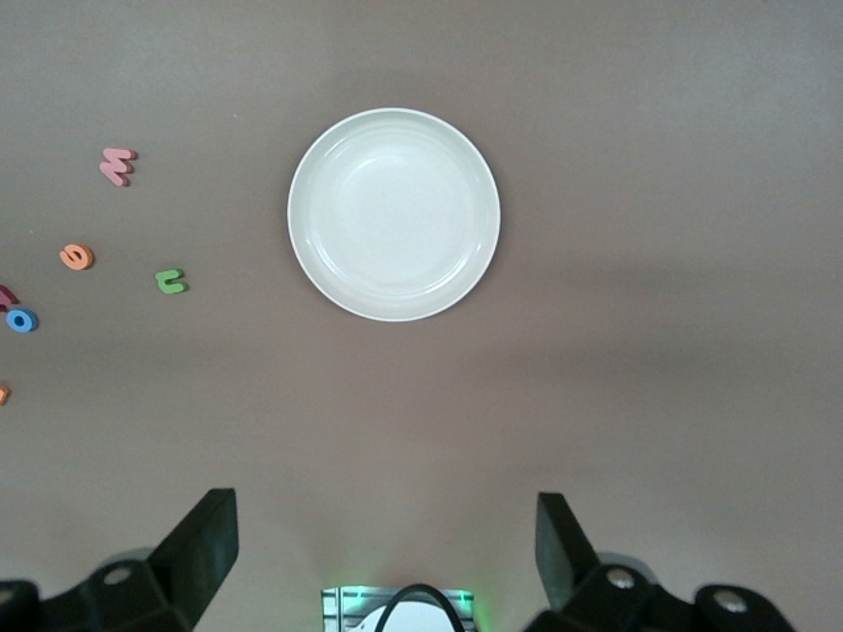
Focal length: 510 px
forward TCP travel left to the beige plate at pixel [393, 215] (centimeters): 34.7
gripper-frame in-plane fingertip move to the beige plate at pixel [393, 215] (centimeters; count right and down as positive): -1.7, -12.0
